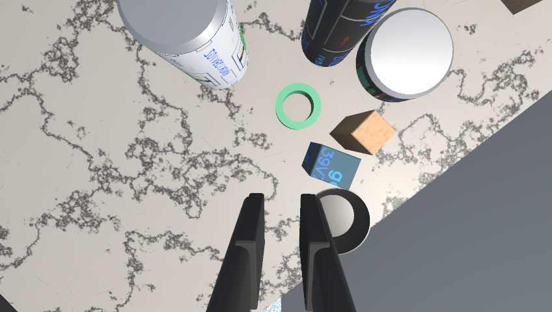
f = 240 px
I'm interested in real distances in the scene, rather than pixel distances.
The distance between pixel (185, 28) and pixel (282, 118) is 12.7 cm.
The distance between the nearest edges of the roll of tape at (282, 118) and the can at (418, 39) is 4.9 cm.
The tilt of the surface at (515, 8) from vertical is 0°.
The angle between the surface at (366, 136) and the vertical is 90°.
